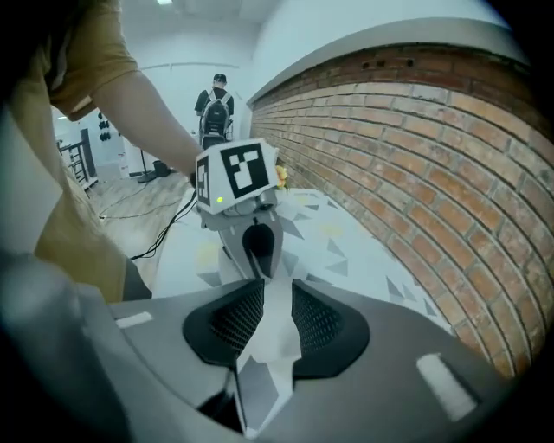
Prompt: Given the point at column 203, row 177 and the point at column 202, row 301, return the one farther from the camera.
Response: The point at column 203, row 177.

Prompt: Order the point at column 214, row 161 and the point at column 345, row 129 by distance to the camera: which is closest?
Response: The point at column 214, row 161.

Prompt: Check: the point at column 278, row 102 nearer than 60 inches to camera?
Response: Yes.

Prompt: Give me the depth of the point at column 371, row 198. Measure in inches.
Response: 15.7 inches.

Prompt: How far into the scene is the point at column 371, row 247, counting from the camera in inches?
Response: 13.9 inches.

